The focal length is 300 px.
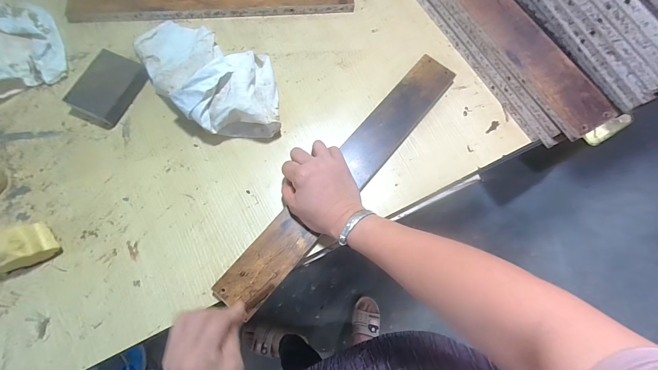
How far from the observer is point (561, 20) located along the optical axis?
41.3 centimetres

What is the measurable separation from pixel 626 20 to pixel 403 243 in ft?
1.185

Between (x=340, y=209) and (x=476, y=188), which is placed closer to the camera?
(x=340, y=209)

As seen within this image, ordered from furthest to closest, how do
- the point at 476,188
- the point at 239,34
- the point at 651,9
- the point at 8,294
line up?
the point at 476,188
the point at 239,34
the point at 8,294
the point at 651,9

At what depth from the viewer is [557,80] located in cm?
41.9

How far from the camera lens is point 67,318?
0.368m

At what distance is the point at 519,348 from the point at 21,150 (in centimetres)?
61.4

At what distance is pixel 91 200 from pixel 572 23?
682mm

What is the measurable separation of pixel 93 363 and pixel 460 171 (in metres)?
0.533

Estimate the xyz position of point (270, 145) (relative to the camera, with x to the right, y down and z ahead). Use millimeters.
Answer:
(-87, -59, 449)

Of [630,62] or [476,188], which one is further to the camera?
[476,188]

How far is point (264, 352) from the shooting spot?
1.100m

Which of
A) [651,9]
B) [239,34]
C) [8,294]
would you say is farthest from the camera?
[239,34]

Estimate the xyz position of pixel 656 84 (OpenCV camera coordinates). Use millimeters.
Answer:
(368, -113, 342)

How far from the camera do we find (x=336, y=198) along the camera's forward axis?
0.373m

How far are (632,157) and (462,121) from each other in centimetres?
162.0

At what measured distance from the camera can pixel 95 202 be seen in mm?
411

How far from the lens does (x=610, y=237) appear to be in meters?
1.363

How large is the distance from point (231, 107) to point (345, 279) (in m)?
0.972

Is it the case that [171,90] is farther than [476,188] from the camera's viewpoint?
No

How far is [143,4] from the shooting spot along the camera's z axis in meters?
0.497

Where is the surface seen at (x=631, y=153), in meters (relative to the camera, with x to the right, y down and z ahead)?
(1.474, -0.155, 1.483)

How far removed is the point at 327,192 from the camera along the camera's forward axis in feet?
1.213
